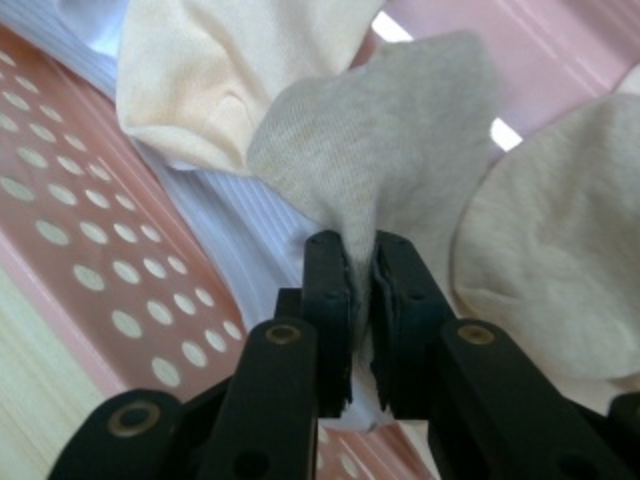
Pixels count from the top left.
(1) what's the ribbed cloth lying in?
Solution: it's lying in the pink plastic basket.
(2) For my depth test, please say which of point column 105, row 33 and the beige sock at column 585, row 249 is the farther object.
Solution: Point column 105, row 33.
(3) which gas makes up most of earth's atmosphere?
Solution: nitrogen
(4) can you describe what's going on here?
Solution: a black two-jawed gripper is pinching a greyish piece of soft fabric that looks like a sock. around it are more soft items in cream and beige, plus a pale ribbed cloth, in a pink basket with holes. a bit of light wood-look surface shows at the lower left.
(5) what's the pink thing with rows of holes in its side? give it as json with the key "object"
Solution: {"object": "plastic basket"}
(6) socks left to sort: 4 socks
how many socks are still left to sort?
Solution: there are 4 socks left to sort.
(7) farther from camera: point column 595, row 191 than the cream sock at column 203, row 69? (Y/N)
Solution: N.
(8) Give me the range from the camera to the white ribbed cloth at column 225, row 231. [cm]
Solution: 16.8 centimetres.
